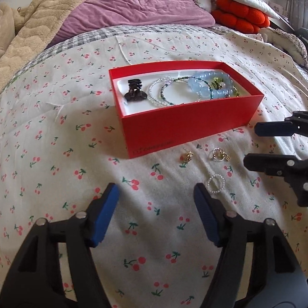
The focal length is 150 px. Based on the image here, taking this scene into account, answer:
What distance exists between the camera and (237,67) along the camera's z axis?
26.8 centimetres

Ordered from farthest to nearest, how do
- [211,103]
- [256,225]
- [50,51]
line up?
[50,51], [211,103], [256,225]

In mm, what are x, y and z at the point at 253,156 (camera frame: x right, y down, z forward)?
(88, 3, 108)

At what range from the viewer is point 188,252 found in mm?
102

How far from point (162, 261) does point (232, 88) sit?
0.709 feet

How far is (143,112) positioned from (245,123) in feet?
0.523

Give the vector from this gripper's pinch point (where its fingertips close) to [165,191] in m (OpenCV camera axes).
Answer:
(0.010, 0.005, 0.002)

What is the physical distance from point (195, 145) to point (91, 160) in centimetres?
11.2

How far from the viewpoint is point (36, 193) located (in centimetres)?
11.8

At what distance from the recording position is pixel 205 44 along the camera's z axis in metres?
0.318

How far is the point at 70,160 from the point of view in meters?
0.137

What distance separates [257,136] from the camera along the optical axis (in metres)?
0.168

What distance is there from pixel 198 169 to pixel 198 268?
97 mm

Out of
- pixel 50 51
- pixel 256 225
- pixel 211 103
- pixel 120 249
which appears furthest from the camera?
pixel 50 51

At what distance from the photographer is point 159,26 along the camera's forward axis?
354mm

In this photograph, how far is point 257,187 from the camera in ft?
0.445

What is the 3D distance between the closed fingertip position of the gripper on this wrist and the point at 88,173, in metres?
0.065

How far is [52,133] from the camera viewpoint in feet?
0.515

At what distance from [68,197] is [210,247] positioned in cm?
13.9

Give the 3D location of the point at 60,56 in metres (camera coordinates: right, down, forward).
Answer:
(-0.217, -0.222, 0.227)

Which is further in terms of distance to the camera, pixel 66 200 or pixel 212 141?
pixel 212 141

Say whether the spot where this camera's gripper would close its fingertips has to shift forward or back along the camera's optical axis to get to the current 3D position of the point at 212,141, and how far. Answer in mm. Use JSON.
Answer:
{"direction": "forward", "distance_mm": 30}

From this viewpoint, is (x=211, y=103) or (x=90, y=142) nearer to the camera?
(x=211, y=103)

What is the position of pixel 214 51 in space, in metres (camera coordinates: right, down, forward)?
(0.175, -0.292, 0.314)

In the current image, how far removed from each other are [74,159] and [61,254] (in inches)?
3.89

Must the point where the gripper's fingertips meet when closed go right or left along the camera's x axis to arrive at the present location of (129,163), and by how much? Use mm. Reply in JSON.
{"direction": "left", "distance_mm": 25}
